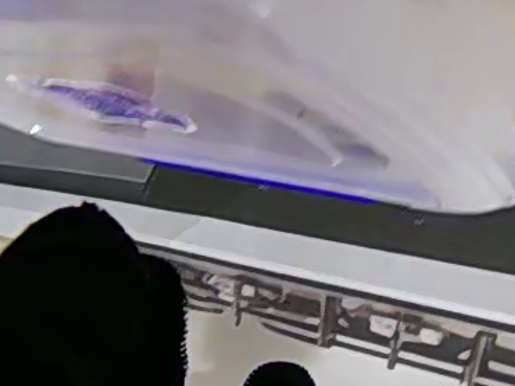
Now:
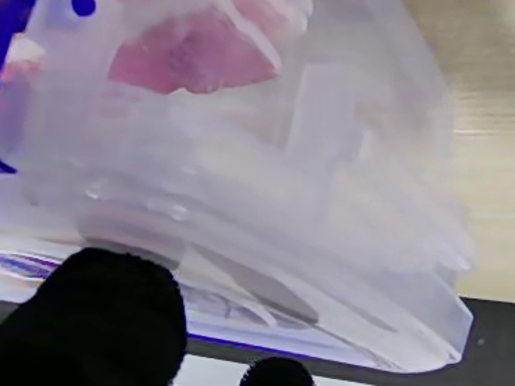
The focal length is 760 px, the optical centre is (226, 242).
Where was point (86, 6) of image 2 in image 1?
out of view
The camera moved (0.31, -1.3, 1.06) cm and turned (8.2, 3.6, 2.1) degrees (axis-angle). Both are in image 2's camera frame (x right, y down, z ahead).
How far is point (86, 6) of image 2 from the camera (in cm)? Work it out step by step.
Same point in image 1: out of view, so can't triangulate
Depth by eye ≈ 10.8 cm
